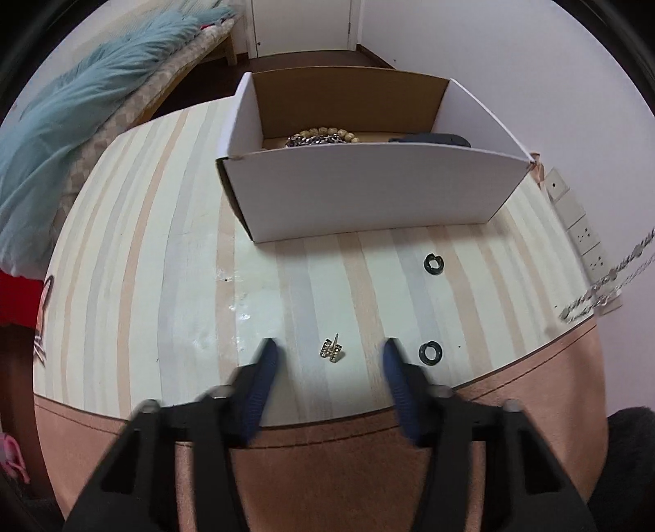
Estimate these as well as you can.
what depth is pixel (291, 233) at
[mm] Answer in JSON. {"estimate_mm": 152}
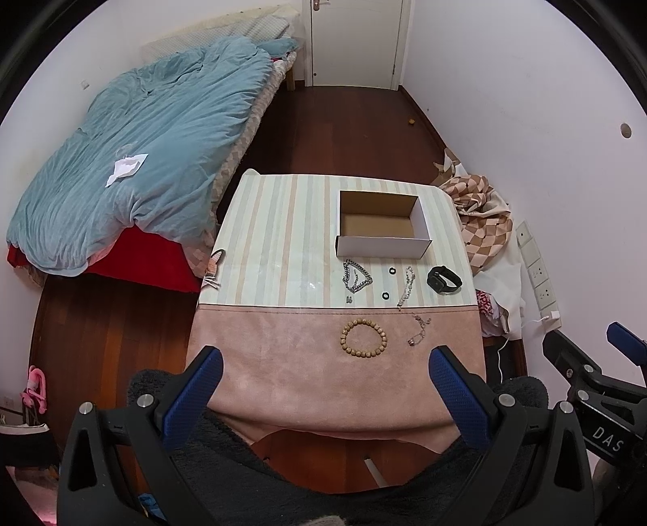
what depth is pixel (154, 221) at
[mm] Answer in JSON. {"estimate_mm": 451}
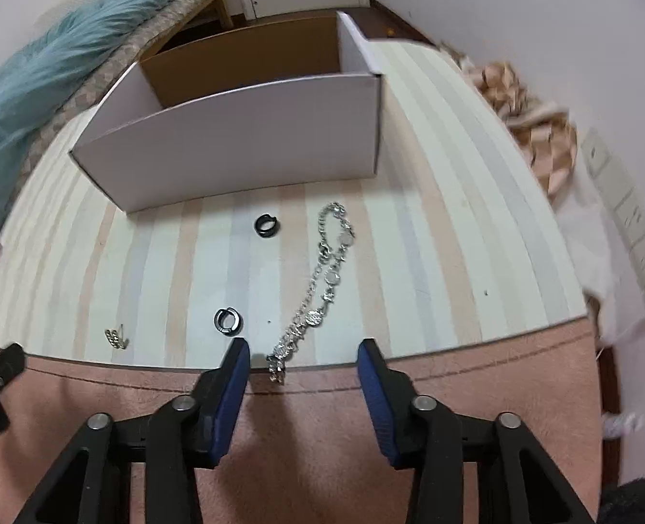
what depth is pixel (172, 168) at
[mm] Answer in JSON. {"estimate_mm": 152}
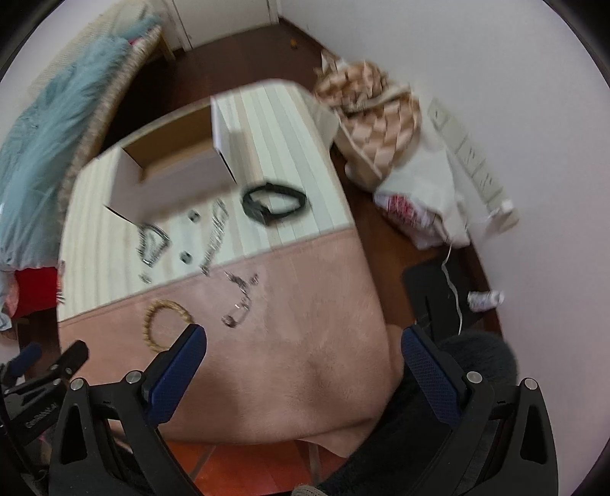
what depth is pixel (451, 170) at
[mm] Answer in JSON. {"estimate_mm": 573}
